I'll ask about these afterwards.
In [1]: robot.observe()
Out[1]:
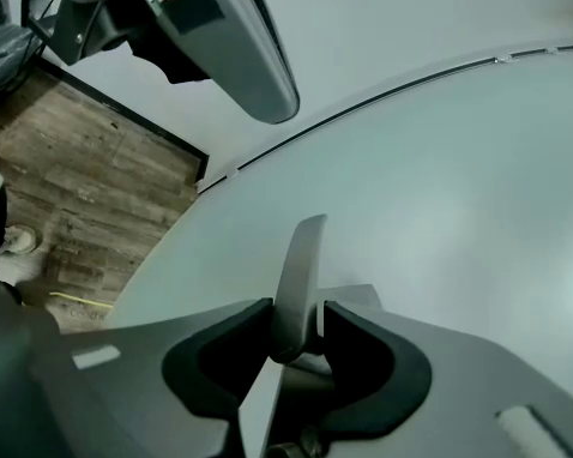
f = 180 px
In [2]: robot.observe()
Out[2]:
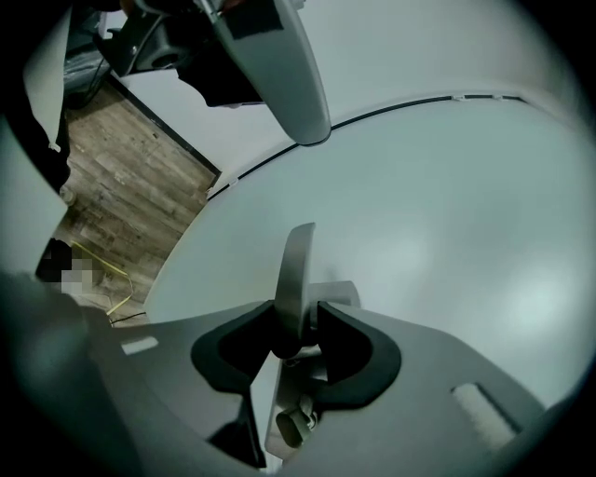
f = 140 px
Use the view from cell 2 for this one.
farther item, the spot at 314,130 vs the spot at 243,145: spot at 243,145
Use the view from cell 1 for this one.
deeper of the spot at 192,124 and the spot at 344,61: spot at 192,124
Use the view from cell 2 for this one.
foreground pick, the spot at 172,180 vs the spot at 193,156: spot at 172,180
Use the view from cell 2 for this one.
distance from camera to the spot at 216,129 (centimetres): 68.2
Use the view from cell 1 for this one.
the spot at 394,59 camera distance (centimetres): 39.9
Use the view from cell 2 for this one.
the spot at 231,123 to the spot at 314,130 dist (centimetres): 90.0
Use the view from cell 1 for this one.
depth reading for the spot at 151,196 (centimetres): 85.1
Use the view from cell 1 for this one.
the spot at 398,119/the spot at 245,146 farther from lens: spot at 245,146
